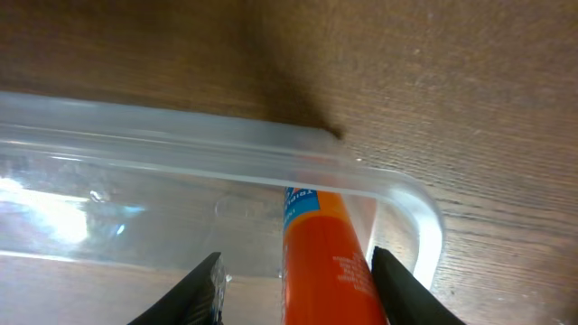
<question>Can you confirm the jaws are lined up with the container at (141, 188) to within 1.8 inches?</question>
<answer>no</answer>
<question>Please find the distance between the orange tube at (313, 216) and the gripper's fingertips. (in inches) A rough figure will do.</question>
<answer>approx. 1 inch</answer>
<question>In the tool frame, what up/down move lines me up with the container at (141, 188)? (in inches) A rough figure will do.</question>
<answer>down 1 inch</answer>
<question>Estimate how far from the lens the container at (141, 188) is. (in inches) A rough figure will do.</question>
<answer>approx. 7 inches</answer>
